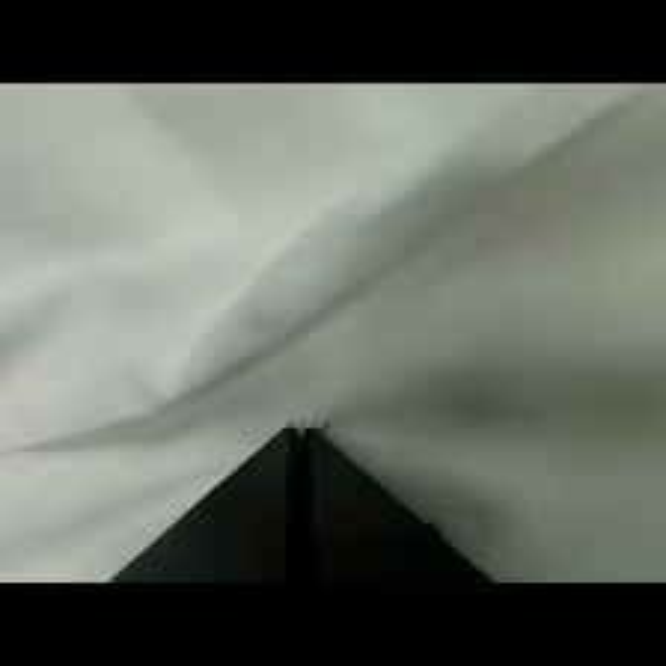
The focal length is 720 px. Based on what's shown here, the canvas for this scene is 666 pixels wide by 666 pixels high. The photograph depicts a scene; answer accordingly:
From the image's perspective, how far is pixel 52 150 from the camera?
168 mm

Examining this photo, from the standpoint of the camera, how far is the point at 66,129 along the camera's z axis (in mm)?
169

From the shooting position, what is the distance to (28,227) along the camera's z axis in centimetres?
17.0
